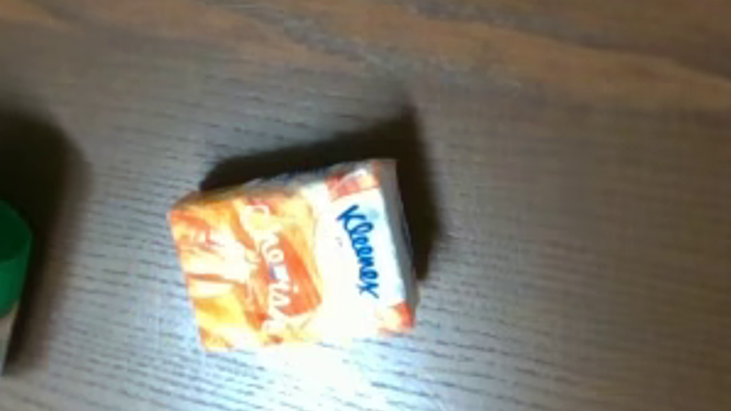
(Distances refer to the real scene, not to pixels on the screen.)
The vector from the spot at pixel (179, 309) to the spot at pixel (517, 45) has a length of 151 mm.
The distance from the camera to the spot at pixel (292, 324) is 251 mm.
Comparing the spot at pixel (517, 45) with the spot at pixel (140, 365), the nearer to the camera is the spot at pixel (517, 45).
The camera sees the spot at pixel (666, 201) at a depth of 254 mm.
